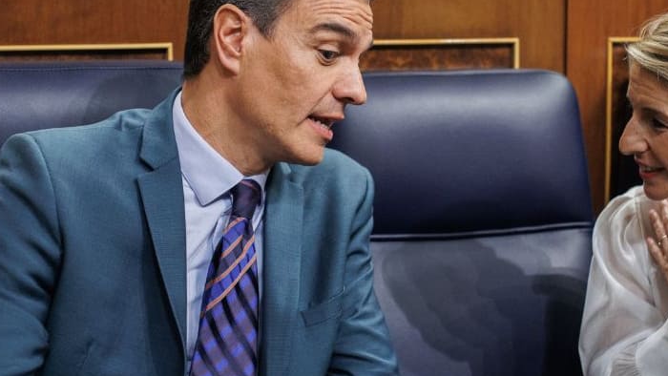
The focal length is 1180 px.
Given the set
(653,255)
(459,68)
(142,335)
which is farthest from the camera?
(459,68)

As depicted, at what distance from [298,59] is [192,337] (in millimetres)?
354

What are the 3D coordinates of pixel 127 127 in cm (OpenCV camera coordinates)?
(-25, -7, 143)

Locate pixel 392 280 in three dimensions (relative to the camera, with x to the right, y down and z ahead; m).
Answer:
(0.09, 0.14, 1.77)

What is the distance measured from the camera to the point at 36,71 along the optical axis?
1.60 meters

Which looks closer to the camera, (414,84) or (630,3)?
(414,84)

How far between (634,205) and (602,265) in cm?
11

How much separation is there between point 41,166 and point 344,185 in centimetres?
38

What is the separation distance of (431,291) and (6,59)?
72cm

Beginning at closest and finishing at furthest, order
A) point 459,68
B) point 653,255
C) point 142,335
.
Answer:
point 142,335
point 653,255
point 459,68

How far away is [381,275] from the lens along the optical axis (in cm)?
177

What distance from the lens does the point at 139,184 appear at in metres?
1.37

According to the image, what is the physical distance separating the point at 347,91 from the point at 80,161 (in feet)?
1.08

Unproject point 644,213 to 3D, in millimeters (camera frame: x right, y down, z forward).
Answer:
(455, 37, 1707)

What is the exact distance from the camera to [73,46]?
5.94ft

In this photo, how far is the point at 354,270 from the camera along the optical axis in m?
1.50

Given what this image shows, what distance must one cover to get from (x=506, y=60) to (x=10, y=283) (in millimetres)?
1044

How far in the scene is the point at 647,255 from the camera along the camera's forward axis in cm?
169

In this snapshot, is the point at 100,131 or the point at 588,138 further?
the point at 588,138

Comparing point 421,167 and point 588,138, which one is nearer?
point 421,167

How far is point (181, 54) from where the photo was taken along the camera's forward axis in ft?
6.13

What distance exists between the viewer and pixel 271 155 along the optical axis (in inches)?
56.9

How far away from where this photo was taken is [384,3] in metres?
1.97
